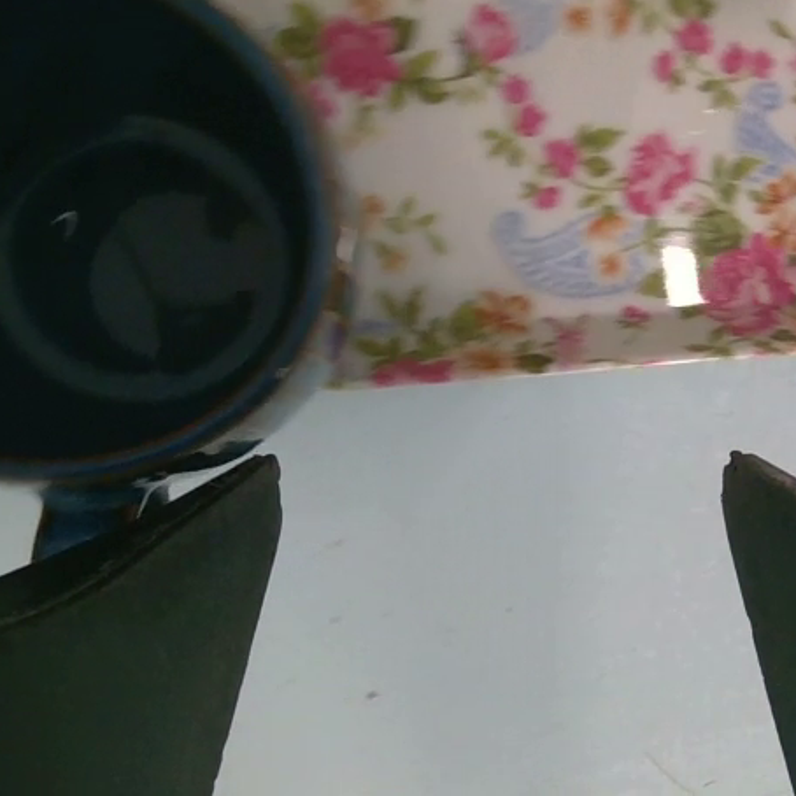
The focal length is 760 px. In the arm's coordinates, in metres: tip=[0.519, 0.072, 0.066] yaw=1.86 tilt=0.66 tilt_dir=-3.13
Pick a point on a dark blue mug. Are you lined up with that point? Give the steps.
Dark blue mug: at (56, 239)
Spot straight below the gripper: (463, 406)
Gap right in the picture: about -0.079 m
Gap up in the picture: about 0.046 m
Picture right, in the arm's axes = (cos(yaw), sin(yaw)) = (cos(1.86), sin(1.86)) = (-0.285, 0.958)
Picture up, in the arm's axes = (-sin(yaw), cos(yaw)) = (-0.958, -0.285)
Move = gap right * picture right + gap up * picture up = -0.079 * (-0.285, 0.958) + 0.046 * (-0.958, -0.285) = (-0.022, -0.089) m
Goal = tip + move = (0.519, 0.072) + (-0.022, -0.089) = (0.497, -0.017) m
Length of the move = sqrt((-0.022)^2 + (-0.089)^2) = 0.092 m
Lined up (within 0.02 m)? 0.092 >= 0.02, so no
